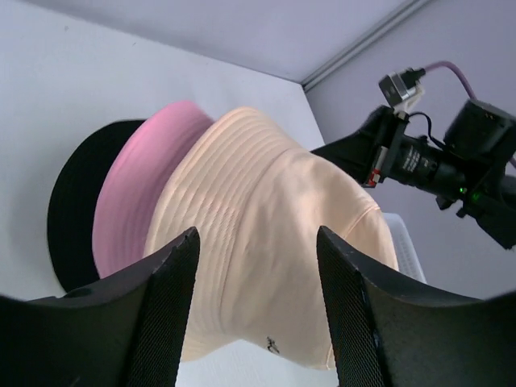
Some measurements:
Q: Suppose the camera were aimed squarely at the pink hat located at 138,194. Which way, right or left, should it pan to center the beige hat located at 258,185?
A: Right
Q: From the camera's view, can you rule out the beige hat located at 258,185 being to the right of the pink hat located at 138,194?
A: No
